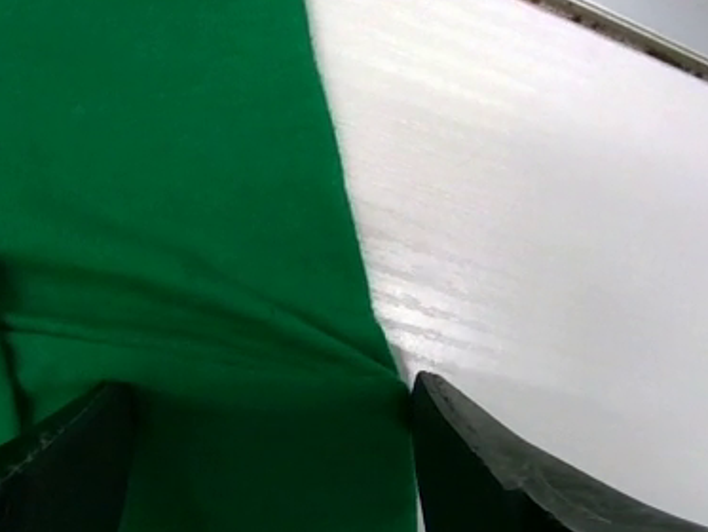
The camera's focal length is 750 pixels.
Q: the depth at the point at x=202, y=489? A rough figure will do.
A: 15 cm
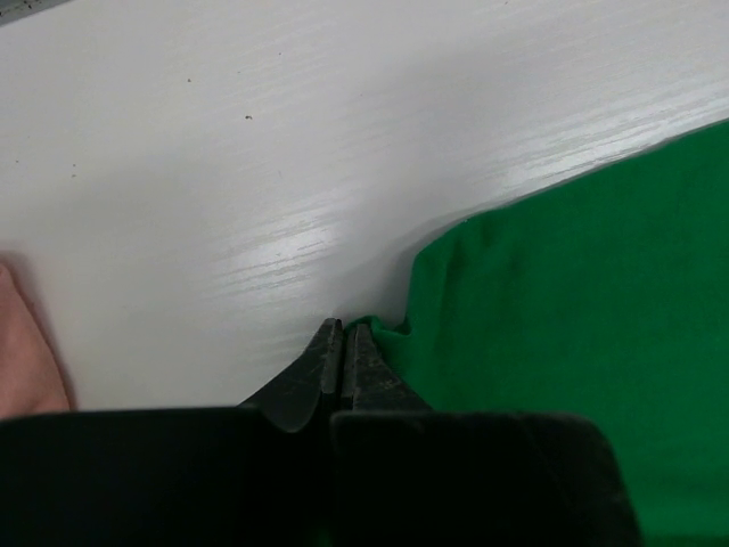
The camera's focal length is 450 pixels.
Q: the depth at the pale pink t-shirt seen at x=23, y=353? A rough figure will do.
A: 15 cm
